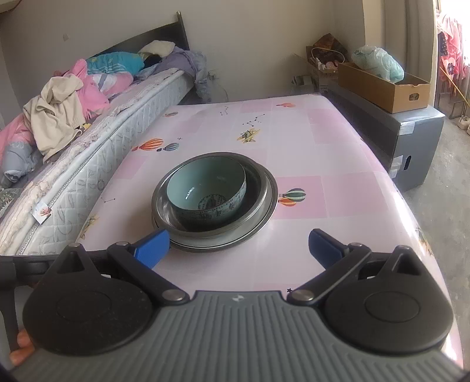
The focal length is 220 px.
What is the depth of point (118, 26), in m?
1.550
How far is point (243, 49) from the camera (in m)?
1.721
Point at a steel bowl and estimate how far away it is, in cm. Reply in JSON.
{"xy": [258, 191], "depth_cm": 30.2}
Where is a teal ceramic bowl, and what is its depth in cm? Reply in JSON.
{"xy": [207, 191], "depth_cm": 35.3}
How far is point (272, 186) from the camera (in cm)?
32.0
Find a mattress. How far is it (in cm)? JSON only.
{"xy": [97, 159], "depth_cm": 73.5}
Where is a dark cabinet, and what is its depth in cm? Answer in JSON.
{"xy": [411, 138], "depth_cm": 66.2}
